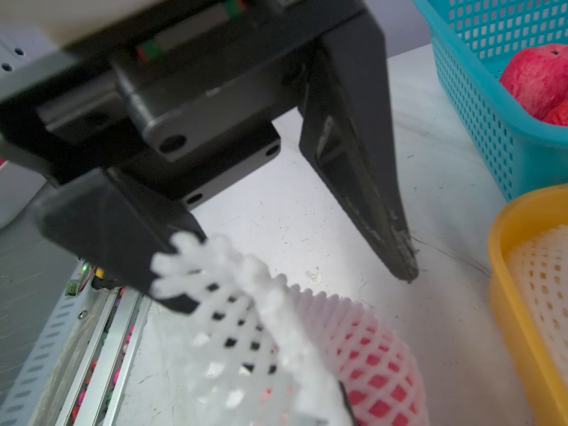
**sideways and vertical correction to aim the gripper at the teal basket at pixel (536, 155)?**
Translate 13.6cm to the right and 5.5cm up.

**How far to go forward till I'm level with the teal basket at pixel (536, 155)?**
The teal basket at pixel (536, 155) is 11.8cm ahead.

